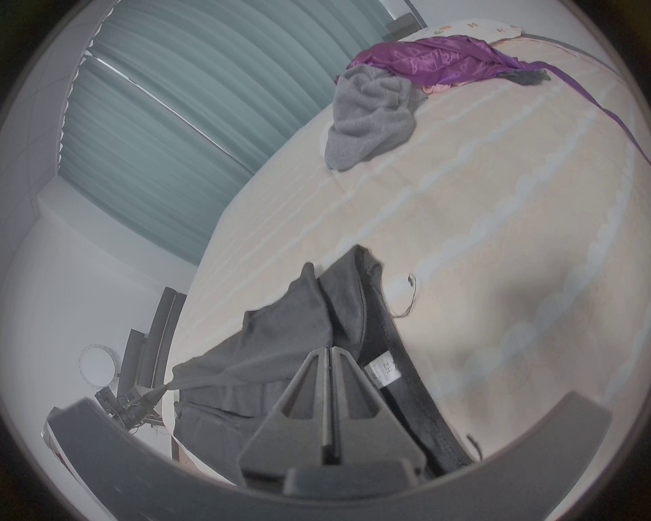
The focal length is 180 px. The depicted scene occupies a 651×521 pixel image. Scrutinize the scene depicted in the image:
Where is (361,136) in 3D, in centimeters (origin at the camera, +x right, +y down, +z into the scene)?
(5.4, -18.4, 22.5)

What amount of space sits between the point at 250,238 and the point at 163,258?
2334mm

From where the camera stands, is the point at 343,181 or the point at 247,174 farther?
the point at 247,174

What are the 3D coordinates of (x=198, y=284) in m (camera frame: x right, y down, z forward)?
(-0.567, 0.106, 0.677)

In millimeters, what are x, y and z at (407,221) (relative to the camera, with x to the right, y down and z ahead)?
(77, -37, 155)

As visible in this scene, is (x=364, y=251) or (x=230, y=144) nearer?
(x=364, y=251)

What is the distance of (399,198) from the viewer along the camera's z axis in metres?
0.173

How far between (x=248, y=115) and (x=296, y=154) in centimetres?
94.4

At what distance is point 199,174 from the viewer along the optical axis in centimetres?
126.2

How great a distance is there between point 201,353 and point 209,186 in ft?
5.166

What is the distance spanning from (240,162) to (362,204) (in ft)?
4.906

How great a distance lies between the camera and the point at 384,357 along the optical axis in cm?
11.3

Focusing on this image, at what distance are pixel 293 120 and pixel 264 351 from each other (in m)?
1.478

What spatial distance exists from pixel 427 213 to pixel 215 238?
105.2cm

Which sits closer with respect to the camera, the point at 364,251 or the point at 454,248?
the point at 454,248

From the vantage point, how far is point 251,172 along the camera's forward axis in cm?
134.4

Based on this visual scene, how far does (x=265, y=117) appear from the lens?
1040 mm

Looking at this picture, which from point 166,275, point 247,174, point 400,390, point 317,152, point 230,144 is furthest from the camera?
point 166,275

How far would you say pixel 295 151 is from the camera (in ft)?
1.993

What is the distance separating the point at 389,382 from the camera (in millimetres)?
102

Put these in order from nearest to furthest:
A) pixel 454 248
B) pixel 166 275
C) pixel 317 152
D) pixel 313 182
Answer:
pixel 454 248 → pixel 313 182 → pixel 317 152 → pixel 166 275

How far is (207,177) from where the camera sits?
1.297 metres

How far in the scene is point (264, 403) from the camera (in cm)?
14.6
